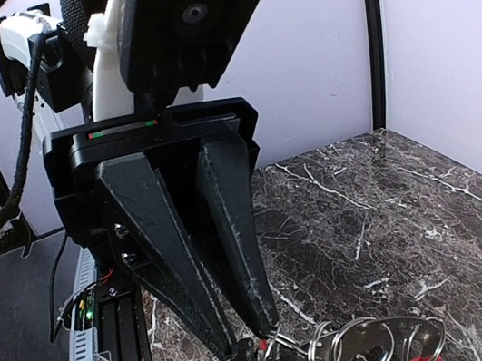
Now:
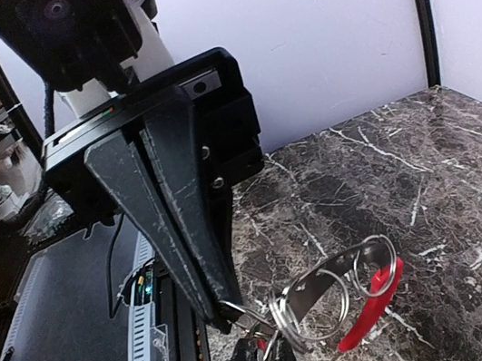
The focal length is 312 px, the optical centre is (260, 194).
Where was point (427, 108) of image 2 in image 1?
[371, 149]
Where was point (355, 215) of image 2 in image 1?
[300, 249]
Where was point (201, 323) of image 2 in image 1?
[146, 351]
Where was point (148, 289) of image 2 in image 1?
[89, 314]
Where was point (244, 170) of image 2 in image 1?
moved
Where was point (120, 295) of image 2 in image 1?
[60, 318]
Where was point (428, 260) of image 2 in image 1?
[373, 292]
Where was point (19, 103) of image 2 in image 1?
out of view
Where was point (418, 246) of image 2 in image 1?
[362, 279]
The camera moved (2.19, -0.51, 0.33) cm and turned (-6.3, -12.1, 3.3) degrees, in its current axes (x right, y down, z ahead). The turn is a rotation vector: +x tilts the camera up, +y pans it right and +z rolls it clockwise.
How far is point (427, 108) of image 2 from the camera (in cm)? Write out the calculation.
Match in image 1: (371, 149)
Lens distortion: too large to triangulate
Depth by eye ≈ 63.7 cm
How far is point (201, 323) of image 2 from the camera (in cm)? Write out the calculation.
Match in image 1: (146, 351)
Lens distortion: too large to triangulate
Depth by eye ≈ 39.6 cm
